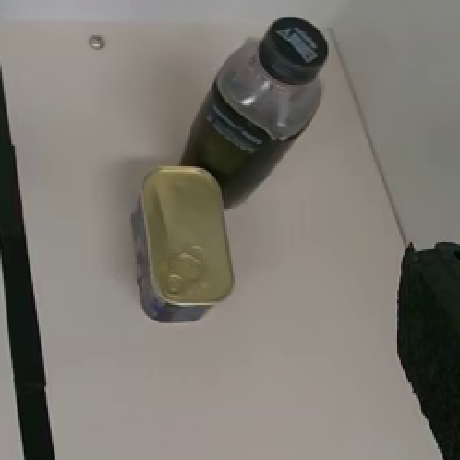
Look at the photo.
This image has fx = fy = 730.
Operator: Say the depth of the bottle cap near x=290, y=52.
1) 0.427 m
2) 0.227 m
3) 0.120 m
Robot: 1
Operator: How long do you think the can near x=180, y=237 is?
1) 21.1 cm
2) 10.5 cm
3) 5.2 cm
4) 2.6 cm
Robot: 2
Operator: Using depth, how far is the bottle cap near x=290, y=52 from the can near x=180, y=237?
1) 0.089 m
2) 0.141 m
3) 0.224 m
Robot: 2
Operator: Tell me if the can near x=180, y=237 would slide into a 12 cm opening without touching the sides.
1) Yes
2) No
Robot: 1
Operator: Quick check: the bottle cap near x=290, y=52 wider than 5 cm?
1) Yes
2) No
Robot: 2
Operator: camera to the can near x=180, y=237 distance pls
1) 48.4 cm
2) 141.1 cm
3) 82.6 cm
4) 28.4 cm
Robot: 1
